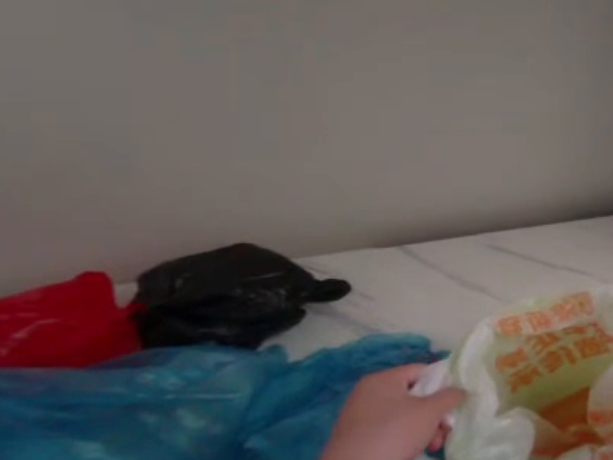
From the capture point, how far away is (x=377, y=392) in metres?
0.394

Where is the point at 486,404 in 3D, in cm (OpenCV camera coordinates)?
(12.5, 18.9, 38.7)

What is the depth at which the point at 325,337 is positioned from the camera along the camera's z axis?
74.9 cm

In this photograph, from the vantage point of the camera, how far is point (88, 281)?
33.59 inches

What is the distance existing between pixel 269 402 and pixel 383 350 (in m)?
0.139

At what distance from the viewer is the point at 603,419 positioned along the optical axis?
39.9cm

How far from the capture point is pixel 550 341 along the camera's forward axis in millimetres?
494

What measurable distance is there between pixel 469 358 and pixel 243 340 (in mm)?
363

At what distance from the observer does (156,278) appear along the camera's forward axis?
77.0 centimetres

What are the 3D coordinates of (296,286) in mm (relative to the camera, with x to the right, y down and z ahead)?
(-13, 94, 722)

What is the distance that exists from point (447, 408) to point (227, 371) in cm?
30.8

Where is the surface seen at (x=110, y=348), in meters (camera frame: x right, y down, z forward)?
(-0.184, 0.172, 0.727)

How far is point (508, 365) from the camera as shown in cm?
49.6

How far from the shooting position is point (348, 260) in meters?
0.912

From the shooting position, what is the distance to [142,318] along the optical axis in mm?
747
